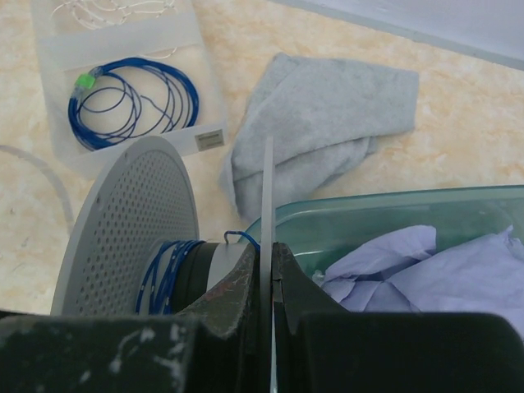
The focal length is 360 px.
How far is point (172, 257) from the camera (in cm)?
17.7
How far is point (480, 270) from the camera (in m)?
0.317
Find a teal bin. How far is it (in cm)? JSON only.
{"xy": [324, 226], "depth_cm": 33.9}
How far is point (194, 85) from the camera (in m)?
0.431
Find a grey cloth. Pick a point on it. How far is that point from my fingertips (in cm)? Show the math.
Where the fingertips would meet: pixel (270, 249), depth ≈ 14.9 cm
Grey cloth: pixel (327, 103), depth ≈ 40.1 cm
Forward = object depth − fingertip depth = 40.1 − 14.9 = 25.2 cm
Right of the fingertips ≈ 5.7 cm
Down from the fingertips ≈ -12.9 cm
Distance = √(forward² + right² + down²) = √(25.2² + 5.7² + (-12.9)²) = 28.9 cm
